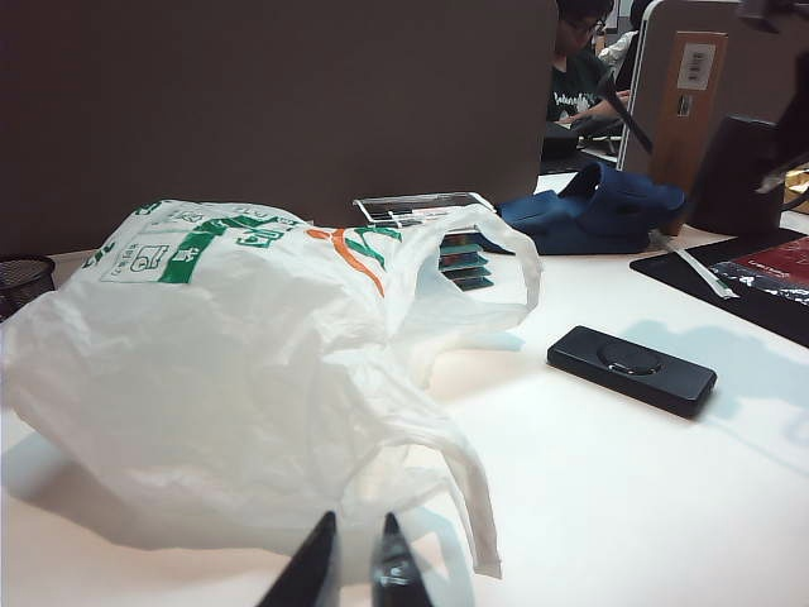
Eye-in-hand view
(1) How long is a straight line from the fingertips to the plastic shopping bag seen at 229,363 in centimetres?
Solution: 27.6 cm
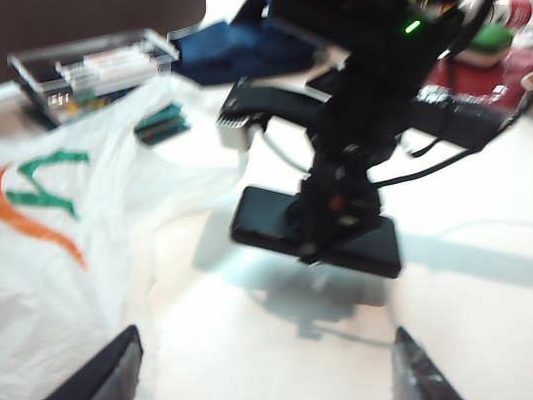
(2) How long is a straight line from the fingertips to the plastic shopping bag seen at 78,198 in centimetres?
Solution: 20.1 cm
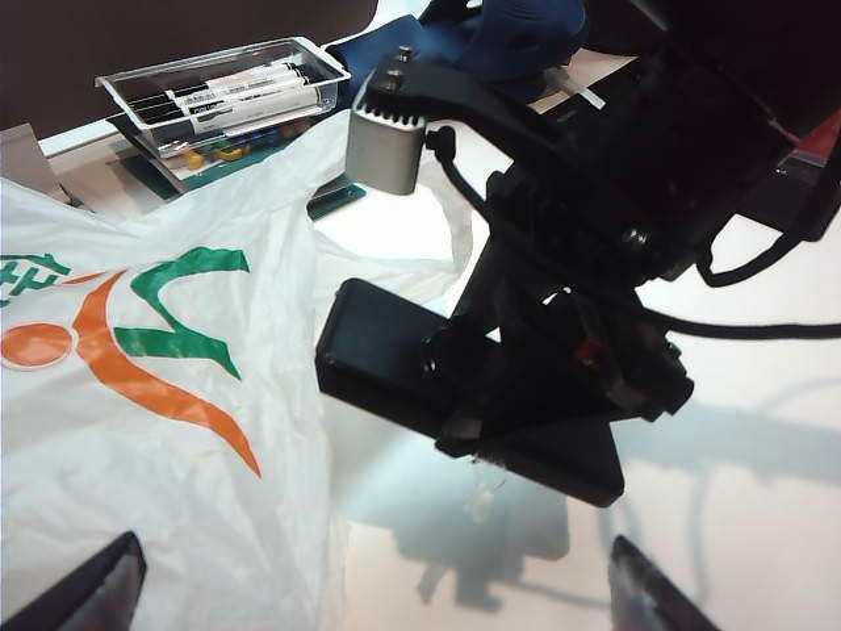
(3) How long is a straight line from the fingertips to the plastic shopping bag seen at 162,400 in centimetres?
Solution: 9.8 cm
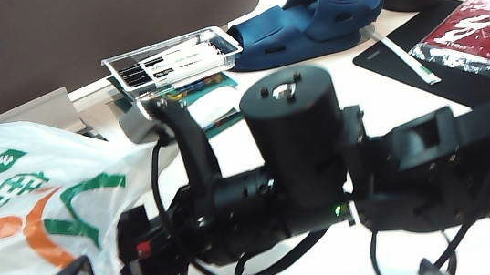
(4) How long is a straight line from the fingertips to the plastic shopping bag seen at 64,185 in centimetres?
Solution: 26.1 cm
